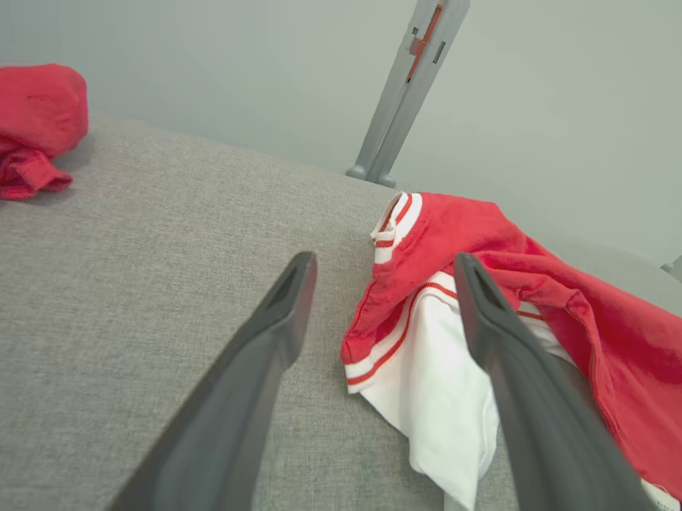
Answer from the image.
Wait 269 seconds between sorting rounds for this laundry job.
**Question:** Checking: how far is the garment at (629, 355) from the point at (97, 270)? Answer in cm. Round it. Leave out the unit.
**Answer:** 37

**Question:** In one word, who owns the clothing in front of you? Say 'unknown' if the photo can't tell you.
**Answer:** Unknown

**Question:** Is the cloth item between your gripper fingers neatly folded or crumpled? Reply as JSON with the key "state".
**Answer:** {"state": "crumpled"}

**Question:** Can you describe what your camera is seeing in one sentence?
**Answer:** Two gripper fingers reach over a grey fabric surface toward a rumpled red and white garment, with another bunched red cloth at the left and a pale wall behind.

**Question:** Which one is closer to the lens, the point at (297, 392) or the garment at (629, 355), in this image?
**Answer:** point at (297, 392)

**Question:** In this picture, how far from the camera is the point at (442, 98)? Answer in cm. Round it. Leave out the unit.
**Answer:** 61

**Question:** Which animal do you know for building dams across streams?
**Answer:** The beaver

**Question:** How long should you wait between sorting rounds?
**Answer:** 269 seconds

